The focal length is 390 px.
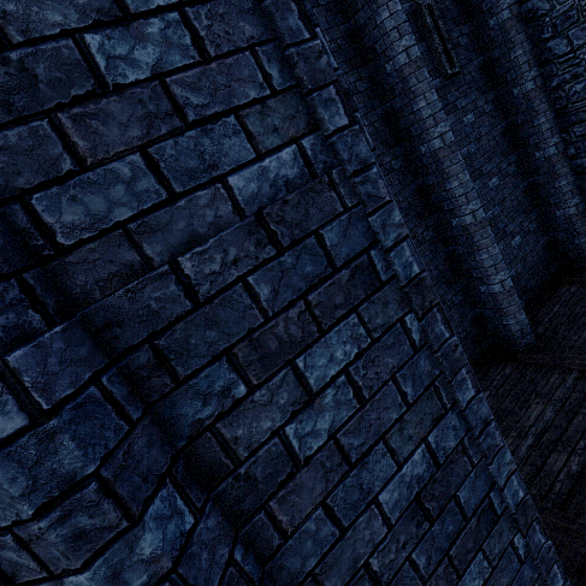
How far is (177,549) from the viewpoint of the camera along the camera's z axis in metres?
1.15

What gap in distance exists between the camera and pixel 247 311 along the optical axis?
143 cm

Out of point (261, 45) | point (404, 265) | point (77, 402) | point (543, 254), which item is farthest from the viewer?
point (543, 254)

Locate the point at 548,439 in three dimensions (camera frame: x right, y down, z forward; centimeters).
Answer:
(384, 220, 567)

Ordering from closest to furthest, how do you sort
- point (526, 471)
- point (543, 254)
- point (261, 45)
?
point (261, 45), point (526, 471), point (543, 254)

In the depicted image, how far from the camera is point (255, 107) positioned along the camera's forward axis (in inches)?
57.7

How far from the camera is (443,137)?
6577 millimetres

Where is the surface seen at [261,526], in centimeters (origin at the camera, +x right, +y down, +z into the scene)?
(-11, 86, 144)

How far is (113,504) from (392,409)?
1.16m

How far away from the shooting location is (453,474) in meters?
1.92

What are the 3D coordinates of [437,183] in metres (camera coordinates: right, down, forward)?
(2.70, -2.05, 7.04)

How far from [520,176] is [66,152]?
10.1 meters

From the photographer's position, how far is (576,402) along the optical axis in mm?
5967

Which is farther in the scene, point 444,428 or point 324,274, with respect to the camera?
point 444,428

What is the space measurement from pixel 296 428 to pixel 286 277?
0.59 m

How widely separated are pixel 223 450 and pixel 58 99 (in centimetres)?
124

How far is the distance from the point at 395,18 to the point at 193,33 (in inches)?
246

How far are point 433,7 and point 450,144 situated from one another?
3.24 m

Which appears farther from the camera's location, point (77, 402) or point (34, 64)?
point (34, 64)

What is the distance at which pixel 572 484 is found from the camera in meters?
4.94

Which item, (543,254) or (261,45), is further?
(543,254)

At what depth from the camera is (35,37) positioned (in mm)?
1147

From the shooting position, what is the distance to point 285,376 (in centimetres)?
150
